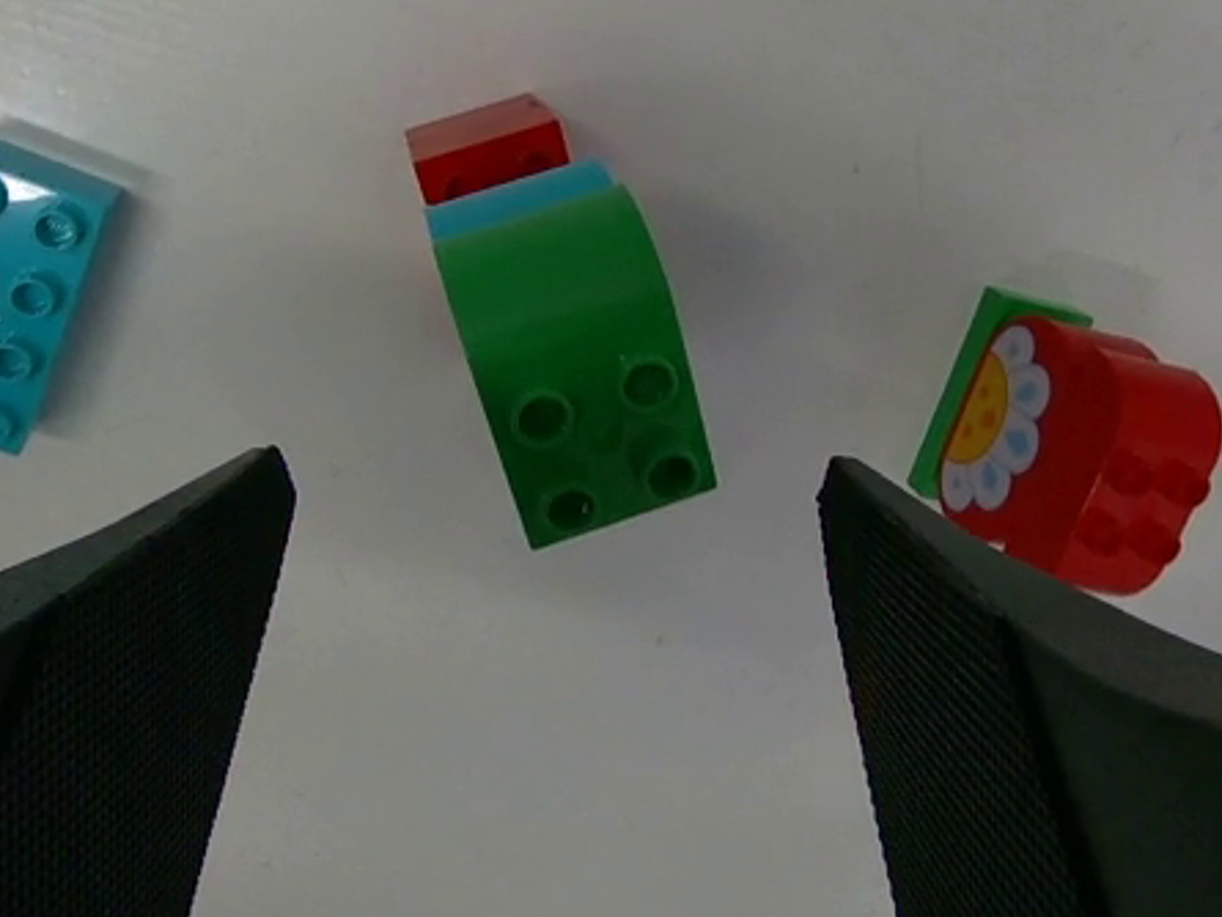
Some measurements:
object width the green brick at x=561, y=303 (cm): 3
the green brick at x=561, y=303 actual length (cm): 5
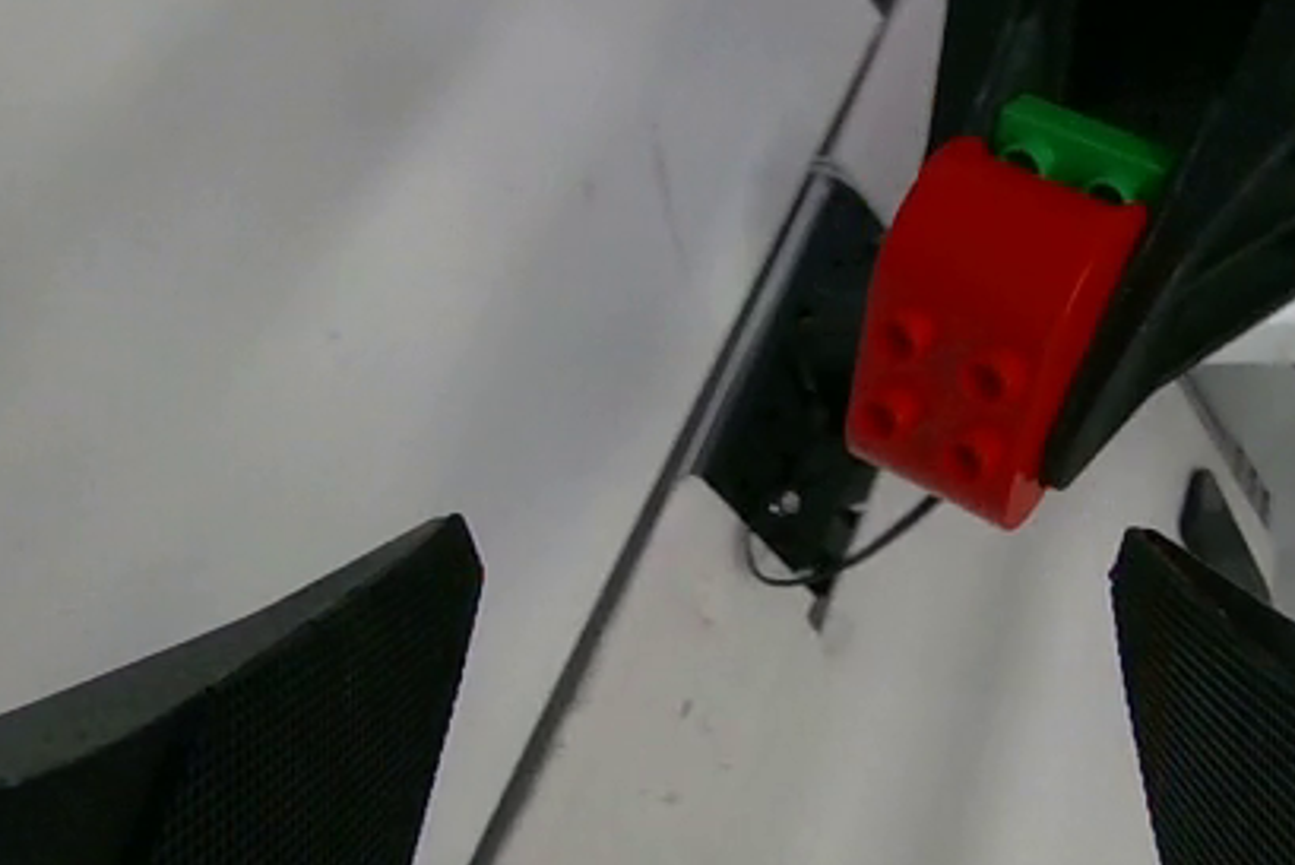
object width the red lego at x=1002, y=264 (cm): 3
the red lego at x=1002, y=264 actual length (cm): 5
